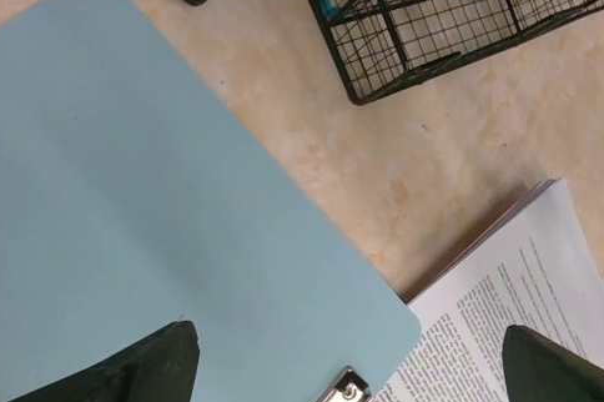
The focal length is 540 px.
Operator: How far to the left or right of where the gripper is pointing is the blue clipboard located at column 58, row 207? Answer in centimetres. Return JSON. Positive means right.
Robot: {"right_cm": -16.0}
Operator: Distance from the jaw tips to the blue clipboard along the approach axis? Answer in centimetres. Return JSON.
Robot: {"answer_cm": 13.6}
